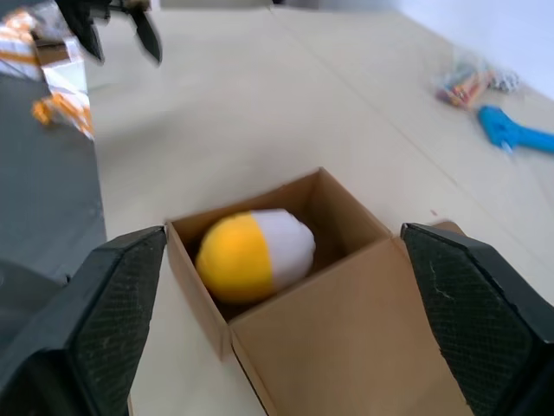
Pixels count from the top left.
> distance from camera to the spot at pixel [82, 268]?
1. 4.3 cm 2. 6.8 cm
2.
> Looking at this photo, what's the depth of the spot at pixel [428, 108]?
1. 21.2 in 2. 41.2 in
1.
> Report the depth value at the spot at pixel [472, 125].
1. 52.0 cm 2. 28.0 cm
1.
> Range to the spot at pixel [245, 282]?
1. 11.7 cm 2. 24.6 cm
2.
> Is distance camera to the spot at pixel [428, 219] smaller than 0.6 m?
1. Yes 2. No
1.
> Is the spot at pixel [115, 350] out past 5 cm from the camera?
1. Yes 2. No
1.
